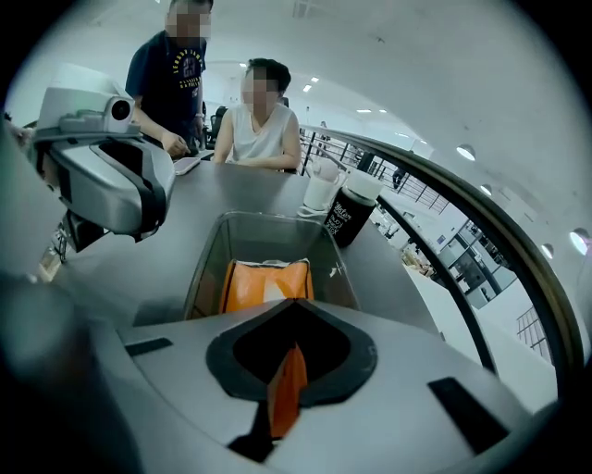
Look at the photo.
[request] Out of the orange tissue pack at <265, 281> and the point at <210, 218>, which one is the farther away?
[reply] the point at <210, 218>
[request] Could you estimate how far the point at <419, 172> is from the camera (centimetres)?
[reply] 36.5 centimetres
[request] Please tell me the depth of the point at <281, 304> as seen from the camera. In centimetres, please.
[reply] 9.7 centimetres
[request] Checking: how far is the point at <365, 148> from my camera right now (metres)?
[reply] 0.632 metres
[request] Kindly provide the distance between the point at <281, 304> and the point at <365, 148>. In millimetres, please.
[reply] 824 millimetres
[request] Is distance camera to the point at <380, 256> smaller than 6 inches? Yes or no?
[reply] no
